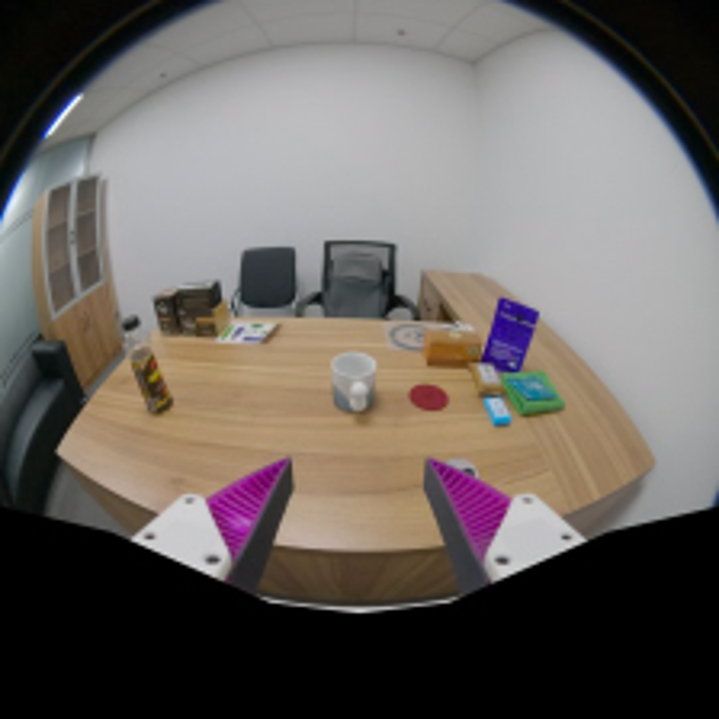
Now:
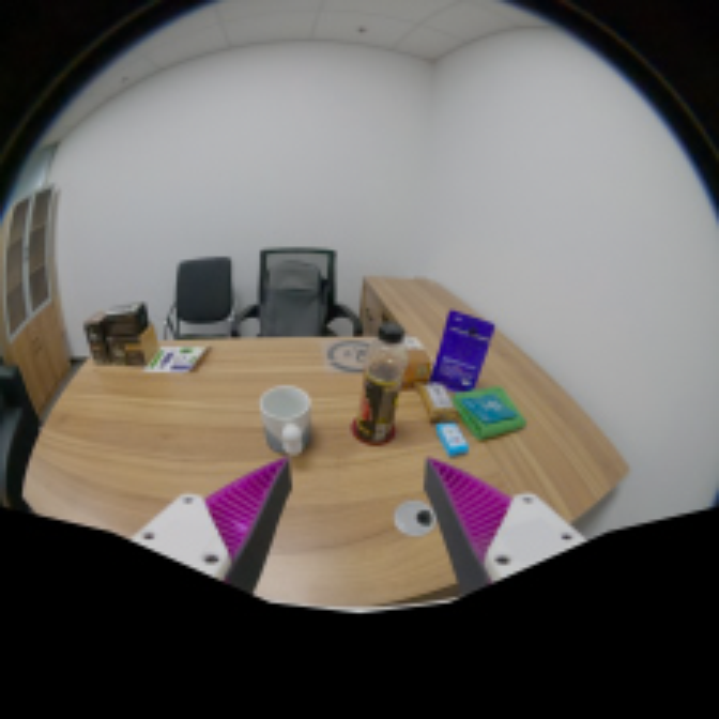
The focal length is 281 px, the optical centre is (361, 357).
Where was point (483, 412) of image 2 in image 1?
[526, 391]
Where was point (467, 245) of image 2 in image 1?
[518, 242]
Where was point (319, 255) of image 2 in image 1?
[380, 248]
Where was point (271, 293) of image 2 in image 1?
[335, 281]
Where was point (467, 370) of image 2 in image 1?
[514, 354]
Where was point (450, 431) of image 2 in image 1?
[496, 404]
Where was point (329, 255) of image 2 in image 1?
[390, 248]
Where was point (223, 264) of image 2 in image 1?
[287, 254]
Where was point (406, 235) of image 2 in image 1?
[462, 232]
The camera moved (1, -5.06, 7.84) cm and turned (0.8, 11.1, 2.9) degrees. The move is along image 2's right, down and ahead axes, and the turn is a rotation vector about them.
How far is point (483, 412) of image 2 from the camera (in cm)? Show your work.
Match in image 1: (526, 391)
Lens distortion: too large to triangulate
Depth ~ 57.9 cm
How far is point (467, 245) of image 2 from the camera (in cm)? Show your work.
Match in image 1: (518, 242)
Lens distortion: too large to triangulate
Depth ~ 132.4 cm
